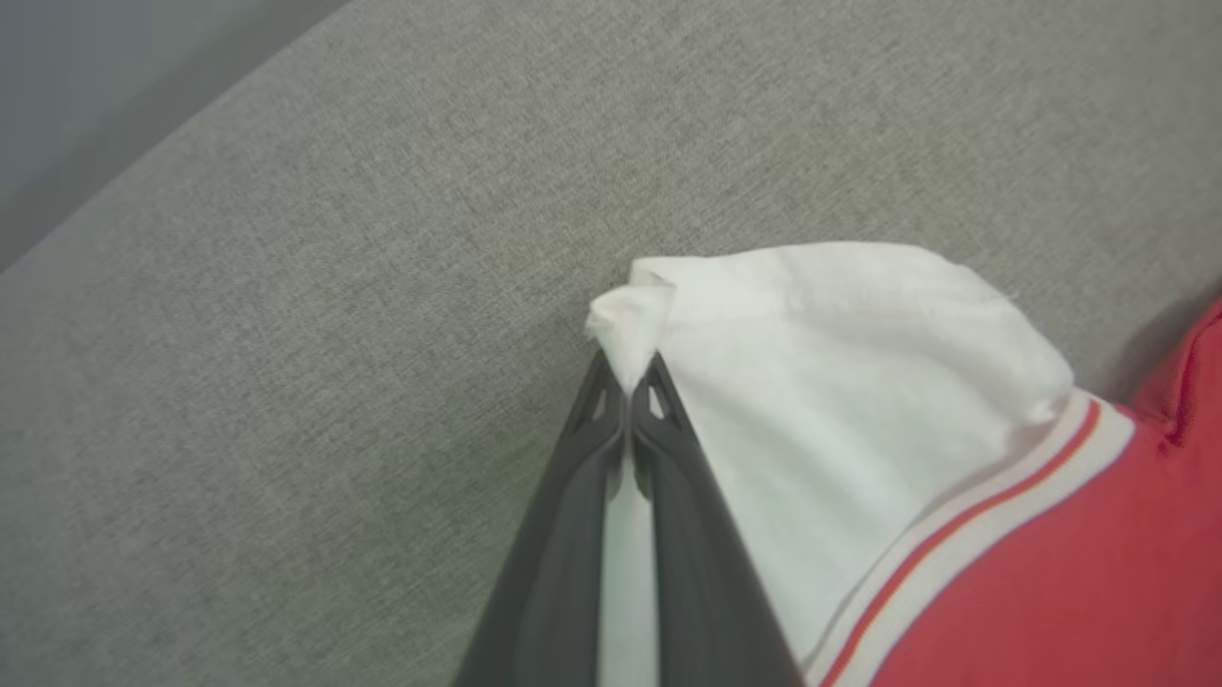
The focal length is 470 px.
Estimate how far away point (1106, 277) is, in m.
0.12
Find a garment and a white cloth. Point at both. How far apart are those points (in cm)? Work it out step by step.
Garment: pixel (910, 445), depth ~ 11.2 cm
White cloth: pixel (872, 380), depth ~ 11.2 cm
Offset across the image ~ 1.9 cm
Depth offset = 11.2 - 11.2 = 0.0 cm
Straight-line distance = sqrt(offset across the image**2 + depth offset**2) = sqrt(1.9**2 + 0.0**2) = 1.9 cm
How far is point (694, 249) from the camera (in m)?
0.12
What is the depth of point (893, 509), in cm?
11.4
